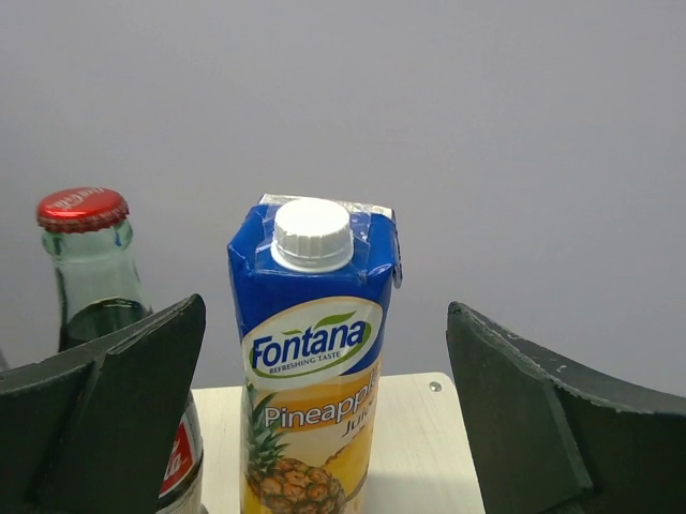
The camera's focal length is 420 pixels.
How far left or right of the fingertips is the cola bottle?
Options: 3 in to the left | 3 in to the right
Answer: 3 in to the left
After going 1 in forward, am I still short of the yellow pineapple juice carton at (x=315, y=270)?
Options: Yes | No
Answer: No
